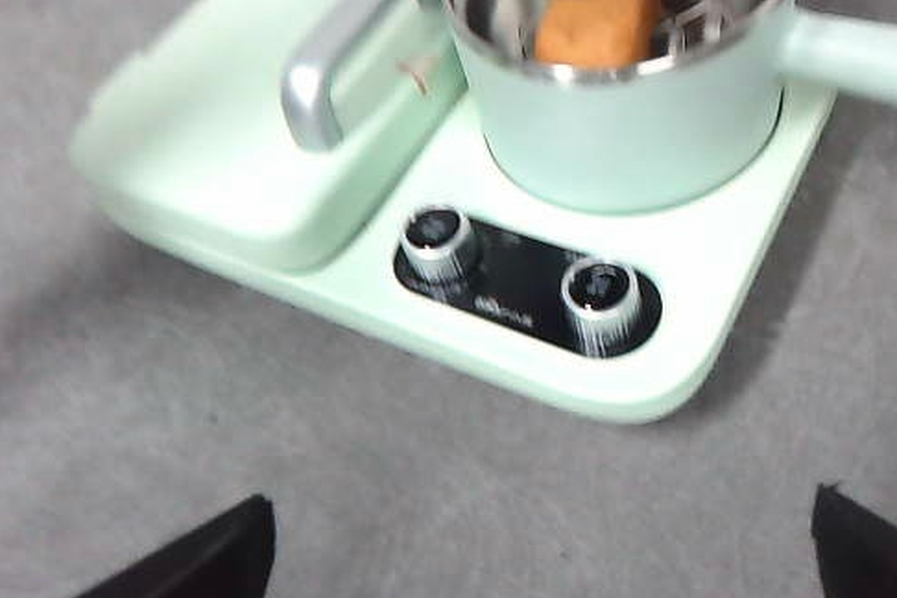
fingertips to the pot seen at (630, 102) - 9.7 in
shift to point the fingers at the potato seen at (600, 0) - right: 1.0 in, up: 2.8 in
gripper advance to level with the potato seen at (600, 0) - 11.1 in
